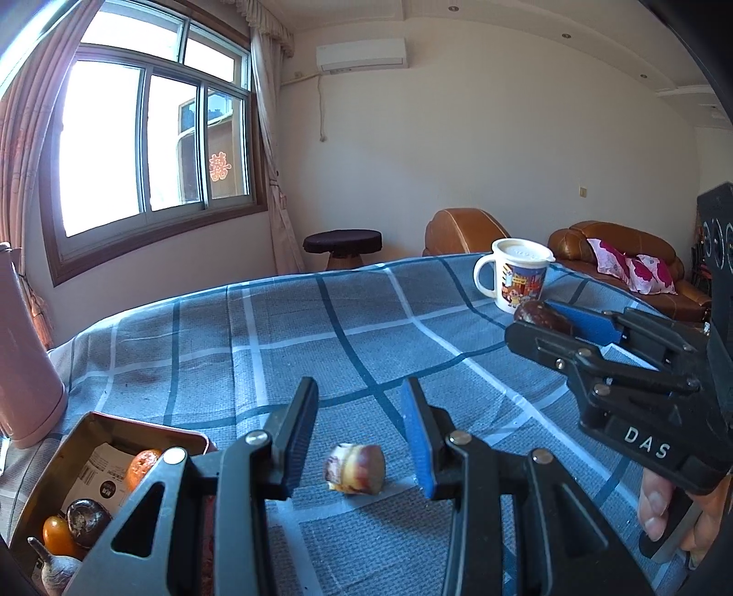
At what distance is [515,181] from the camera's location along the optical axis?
2025 mm

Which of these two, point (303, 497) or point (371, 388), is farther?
point (371, 388)

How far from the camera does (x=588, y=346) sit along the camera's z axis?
9.4 cm

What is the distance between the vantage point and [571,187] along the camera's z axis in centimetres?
190.8

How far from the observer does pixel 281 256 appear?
234.3cm

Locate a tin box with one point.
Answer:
(68,458)

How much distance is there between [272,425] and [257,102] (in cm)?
254.6

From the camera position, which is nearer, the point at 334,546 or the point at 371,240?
the point at 334,546

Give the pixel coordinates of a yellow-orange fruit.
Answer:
(57, 534)

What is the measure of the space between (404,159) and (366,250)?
92.9cm

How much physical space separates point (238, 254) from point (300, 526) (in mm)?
1976

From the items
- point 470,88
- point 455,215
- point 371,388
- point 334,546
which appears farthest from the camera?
point 470,88

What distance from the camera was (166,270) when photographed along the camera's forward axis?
3.855ft

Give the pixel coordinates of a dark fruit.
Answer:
(87, 523)

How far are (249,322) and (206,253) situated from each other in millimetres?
1442

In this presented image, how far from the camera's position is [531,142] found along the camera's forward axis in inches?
71.89

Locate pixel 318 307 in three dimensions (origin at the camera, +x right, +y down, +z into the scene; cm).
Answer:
(-5.3, -0.8, 36.8)

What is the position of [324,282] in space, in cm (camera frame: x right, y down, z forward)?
(-4.7, -4.4, 38.9)

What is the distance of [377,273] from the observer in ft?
1.359

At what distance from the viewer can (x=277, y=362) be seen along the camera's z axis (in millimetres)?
293
